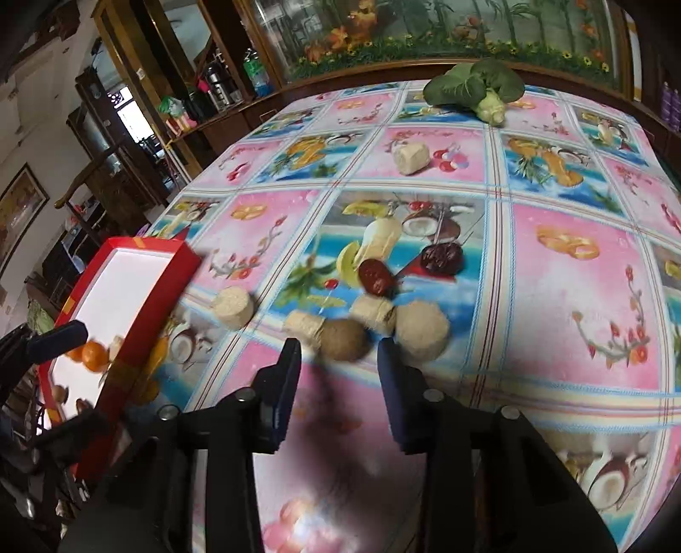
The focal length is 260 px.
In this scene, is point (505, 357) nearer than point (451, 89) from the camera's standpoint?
Yes

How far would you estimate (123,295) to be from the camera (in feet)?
0.780

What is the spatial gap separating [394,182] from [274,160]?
7.85 inches

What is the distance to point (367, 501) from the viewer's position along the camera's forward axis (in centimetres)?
8.5

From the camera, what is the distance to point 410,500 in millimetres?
80

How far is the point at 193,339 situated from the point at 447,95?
0.405 metres

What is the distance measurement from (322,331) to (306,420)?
0.047m

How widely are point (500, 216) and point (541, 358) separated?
105 mm

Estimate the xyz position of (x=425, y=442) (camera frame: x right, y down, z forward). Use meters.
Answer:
(0.025, 0.046, 0.062)

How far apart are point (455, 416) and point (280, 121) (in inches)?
22.19

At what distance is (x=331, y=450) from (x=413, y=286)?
0.099m

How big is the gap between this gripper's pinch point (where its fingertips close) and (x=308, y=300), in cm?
4.8

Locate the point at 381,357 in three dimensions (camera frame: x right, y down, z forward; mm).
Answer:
(18, 32, 104)

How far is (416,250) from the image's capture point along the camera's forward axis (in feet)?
0.533

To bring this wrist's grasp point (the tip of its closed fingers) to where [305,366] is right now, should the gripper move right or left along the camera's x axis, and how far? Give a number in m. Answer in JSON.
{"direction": "left", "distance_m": 0.018}

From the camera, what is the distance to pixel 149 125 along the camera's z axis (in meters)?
1.481

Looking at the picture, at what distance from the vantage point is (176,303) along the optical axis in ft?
0.681

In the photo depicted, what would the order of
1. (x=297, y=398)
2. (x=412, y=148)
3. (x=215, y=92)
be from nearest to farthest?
(x=297, y=398) → (x=412, y=148) → (x=215, y=92)

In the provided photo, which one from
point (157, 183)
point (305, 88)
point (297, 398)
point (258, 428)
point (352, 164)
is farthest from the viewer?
point (157, 183)

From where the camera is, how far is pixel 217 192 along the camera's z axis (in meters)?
0.329

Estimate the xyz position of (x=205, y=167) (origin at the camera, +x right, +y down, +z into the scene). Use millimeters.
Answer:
(-1095, -936, 1826)

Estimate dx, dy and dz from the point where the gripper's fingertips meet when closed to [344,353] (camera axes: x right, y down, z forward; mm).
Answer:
(2, -2, -8)

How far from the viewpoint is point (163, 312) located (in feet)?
0.642

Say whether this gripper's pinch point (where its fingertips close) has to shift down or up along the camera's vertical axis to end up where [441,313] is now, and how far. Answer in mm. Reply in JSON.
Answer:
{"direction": "up", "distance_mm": 21}

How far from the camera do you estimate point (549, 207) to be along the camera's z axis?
0.147 meters

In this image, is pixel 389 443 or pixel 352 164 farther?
pixel 352 164
